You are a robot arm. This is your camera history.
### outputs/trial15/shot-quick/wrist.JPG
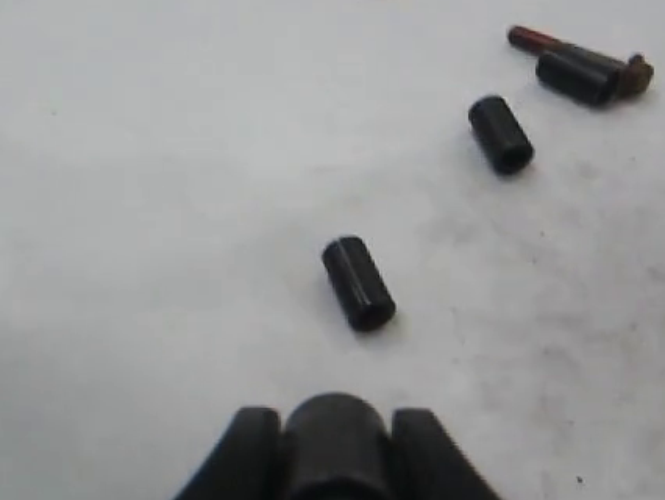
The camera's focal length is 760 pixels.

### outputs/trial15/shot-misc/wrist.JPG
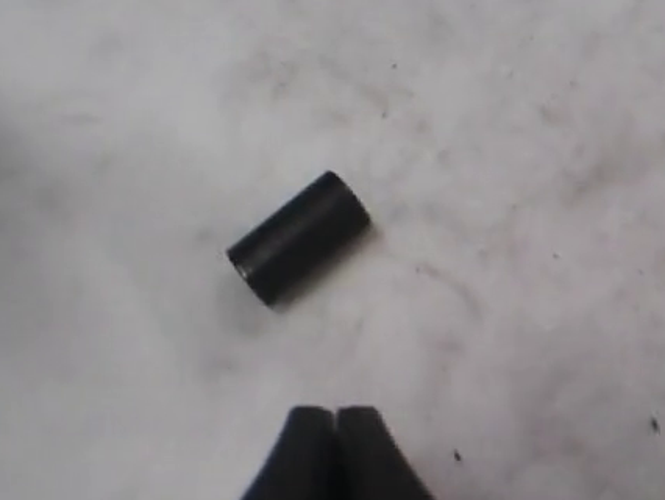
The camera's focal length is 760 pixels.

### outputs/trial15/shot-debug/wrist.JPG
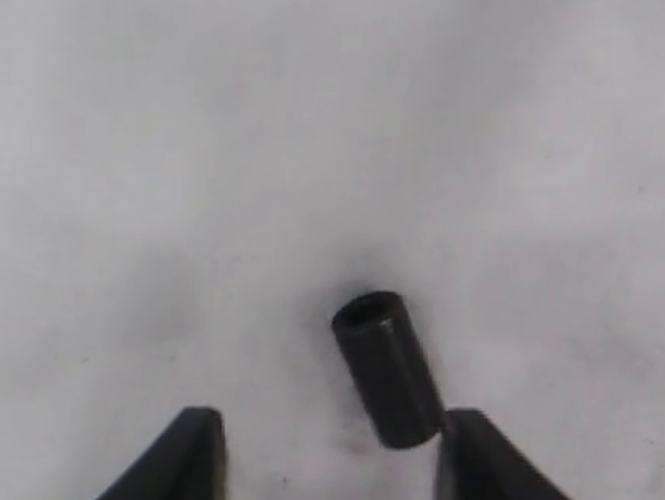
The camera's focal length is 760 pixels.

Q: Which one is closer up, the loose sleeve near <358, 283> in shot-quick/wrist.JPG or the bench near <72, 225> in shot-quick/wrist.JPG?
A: The loose sleeve.
